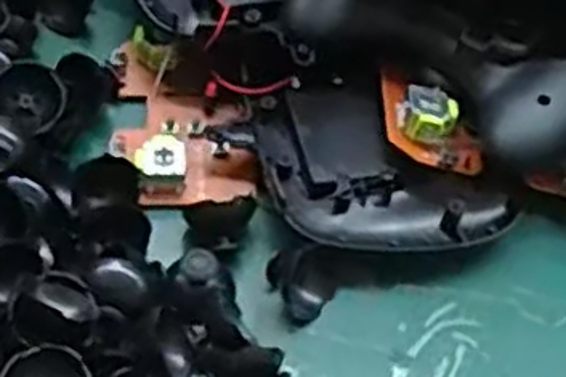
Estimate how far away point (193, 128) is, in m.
0.388
